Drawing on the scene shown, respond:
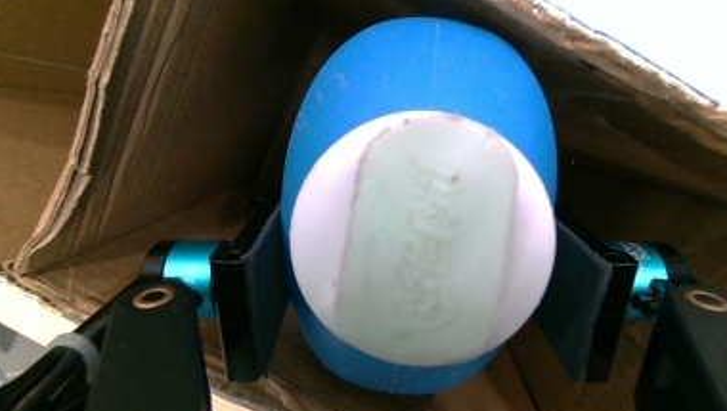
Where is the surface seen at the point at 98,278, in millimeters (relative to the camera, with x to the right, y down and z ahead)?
(-64, 18, 100)

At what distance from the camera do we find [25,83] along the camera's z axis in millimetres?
183

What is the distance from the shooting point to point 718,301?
0.220 ft

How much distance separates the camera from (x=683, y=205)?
0.129 m

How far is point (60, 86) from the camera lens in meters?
0.200

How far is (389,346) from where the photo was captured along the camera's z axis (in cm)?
7.0

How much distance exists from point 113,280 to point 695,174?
0.146 m

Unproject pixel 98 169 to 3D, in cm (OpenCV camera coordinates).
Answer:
(-5.8, -0.8, 9.1)

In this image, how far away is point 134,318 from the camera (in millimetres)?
64

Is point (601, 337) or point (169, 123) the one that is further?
point (169, 123)

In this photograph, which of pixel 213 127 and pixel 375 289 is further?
pixel 213 127

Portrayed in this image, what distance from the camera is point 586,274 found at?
3.08 inches

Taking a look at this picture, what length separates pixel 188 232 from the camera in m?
0.144

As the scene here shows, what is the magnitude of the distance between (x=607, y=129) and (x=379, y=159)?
0.251 feet

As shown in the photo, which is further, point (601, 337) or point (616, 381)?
point (616, 381)

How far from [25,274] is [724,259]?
0.169m

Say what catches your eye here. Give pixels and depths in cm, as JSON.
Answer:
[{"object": "blue bottle", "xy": [419, 218], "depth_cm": 6.5}]

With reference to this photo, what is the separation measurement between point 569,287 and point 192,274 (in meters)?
0.074
